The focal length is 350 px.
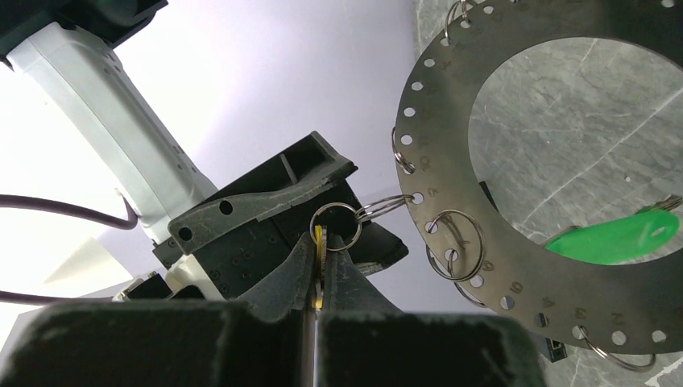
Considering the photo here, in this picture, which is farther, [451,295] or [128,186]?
[451,295]

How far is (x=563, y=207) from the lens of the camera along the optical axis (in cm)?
40.2

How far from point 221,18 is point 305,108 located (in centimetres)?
24.1

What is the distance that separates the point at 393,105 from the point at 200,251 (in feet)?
2.328

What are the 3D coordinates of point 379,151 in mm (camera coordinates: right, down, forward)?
(103, -117, 917)

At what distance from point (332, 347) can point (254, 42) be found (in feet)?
2.348

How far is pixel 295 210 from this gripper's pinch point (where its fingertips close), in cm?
5.8

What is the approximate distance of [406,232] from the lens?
895mm

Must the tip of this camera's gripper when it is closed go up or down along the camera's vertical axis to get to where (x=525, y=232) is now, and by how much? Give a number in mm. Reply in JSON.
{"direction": "down", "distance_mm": 37}

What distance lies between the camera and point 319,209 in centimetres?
20.7

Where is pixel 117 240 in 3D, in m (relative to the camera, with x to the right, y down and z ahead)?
(-0.602, 0.122, 0.933)

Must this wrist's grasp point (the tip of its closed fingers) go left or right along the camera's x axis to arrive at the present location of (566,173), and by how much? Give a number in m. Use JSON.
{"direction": "right", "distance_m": 0.253}

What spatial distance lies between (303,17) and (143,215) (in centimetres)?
52.3

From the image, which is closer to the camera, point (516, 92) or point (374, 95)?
point (516, 92)

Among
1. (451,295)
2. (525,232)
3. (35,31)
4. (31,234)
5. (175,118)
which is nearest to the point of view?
(35,31)

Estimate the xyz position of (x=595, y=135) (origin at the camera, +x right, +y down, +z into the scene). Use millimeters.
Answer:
(237, -56, 320)

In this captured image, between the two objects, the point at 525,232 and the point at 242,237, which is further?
the point at 525,232

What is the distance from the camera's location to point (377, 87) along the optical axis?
31.09 inches

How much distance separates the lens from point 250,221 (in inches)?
7.80

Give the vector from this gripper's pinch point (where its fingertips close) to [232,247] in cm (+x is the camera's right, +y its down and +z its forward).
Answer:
(-5.6, 1.2, 5.2)

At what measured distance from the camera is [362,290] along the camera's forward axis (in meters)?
0.084

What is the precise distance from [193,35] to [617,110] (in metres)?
0.638

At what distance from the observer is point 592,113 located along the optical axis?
0.314 m

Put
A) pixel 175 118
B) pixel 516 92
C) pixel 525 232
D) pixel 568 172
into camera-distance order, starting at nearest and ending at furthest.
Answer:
pixel 568 172 → pixel 516 92 → pixel 525 232 → pixel 175 118

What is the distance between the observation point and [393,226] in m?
0.916

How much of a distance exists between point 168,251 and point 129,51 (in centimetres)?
52.3

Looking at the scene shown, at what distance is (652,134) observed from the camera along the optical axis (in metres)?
0.266
